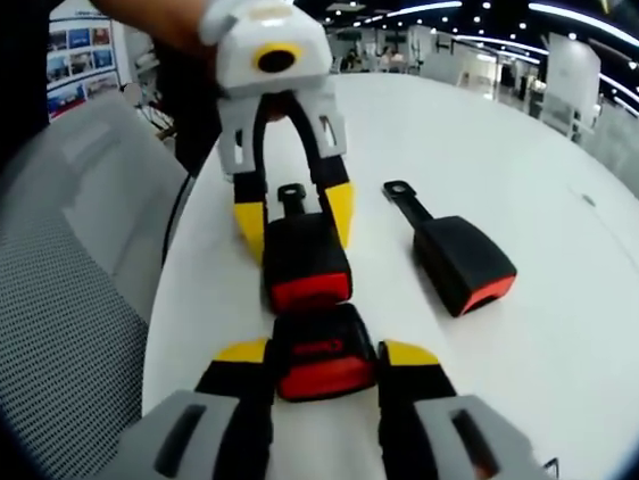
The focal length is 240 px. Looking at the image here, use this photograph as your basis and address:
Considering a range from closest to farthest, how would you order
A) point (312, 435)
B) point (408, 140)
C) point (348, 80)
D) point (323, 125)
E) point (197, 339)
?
point (312, 435), point (197, 339), point (323, 125), point (408, 140), point (348, 80)

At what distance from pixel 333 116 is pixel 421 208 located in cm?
11.3

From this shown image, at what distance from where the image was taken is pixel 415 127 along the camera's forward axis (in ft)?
1.291

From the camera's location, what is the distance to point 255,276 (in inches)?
6.75

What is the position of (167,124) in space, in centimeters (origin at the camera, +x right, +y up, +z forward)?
(-90.1, 68.3, 109.5)

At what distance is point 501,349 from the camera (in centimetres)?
10.8

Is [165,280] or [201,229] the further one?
[201,229]

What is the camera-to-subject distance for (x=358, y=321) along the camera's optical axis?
0.118 m

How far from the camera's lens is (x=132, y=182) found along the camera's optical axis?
19.9 cm

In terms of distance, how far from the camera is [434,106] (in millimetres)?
552

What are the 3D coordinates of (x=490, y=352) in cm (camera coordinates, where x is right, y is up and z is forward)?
(10.6, -7.0, 10.9)

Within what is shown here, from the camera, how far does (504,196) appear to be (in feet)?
0.735

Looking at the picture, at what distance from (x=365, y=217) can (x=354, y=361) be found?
13.7cm

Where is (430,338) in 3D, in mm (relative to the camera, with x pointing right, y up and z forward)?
(67, -59, 125)

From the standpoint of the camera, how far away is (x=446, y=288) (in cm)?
13.4

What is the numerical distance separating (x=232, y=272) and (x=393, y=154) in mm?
258

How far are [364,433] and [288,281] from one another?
9.3cm

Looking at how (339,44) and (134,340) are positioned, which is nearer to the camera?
(134,340)

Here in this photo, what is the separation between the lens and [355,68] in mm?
4138

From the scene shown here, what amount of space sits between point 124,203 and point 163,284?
101mm

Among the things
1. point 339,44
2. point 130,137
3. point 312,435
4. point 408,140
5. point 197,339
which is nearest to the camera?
point 312,435

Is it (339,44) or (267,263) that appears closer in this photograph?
(267,263)

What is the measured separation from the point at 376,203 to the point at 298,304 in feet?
0.443
